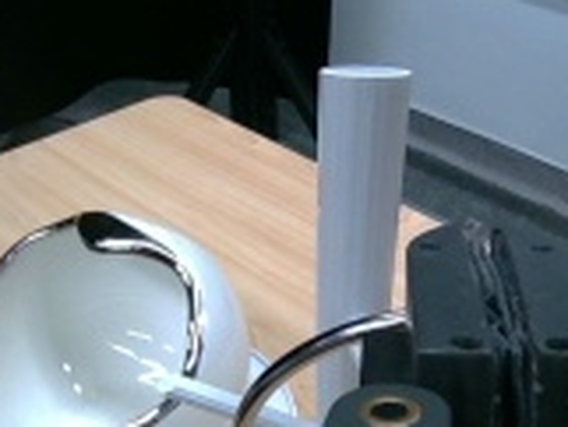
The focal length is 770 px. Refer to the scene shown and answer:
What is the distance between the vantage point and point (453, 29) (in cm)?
169.7

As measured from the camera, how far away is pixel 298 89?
179.7cm

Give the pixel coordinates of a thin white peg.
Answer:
(227, 407)

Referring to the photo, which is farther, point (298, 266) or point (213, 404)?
point (298, 266)

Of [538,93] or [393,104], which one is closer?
[393,104]

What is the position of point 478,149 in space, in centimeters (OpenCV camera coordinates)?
(46.2, -15.1, 178.3)

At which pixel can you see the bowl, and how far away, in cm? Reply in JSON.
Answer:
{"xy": [82, 354], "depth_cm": 40.5}

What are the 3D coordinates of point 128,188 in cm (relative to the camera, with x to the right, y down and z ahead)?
(-11.6, -1.8, 61.9)

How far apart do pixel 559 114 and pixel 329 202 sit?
1.540 metres

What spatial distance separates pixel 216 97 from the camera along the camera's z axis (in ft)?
6.435

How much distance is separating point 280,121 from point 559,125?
2.360 ft

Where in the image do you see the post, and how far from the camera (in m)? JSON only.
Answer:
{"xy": [358, 231], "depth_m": 0.181}

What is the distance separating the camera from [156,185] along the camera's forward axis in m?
0.625

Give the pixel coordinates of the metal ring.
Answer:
[273,407]

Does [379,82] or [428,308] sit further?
[379,82]

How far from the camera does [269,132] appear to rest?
75.00 inches

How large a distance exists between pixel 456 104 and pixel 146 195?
1.302 m

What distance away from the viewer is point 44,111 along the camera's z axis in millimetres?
1576

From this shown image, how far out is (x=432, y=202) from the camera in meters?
1.662

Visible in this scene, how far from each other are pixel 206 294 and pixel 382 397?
0.268 m

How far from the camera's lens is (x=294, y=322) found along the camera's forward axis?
0.485m
